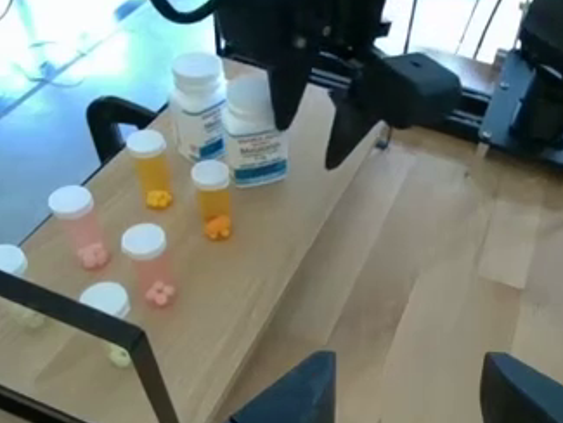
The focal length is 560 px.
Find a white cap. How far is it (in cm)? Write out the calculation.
Location: (142, 238)
Edge pixels: (122, 241), (167, 241)
Size in pixels = 167 - 122 = 45 px
Physical size ≈ 2.8 cm
Distance = focal length · physical size / size in pixels = 560 · 2.8 / 45 = 34.8 cm
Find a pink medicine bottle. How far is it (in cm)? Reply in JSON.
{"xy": [70, 201], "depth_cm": 37.0}
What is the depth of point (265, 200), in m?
0.476
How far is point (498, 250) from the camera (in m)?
0.531
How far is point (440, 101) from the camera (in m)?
0.345
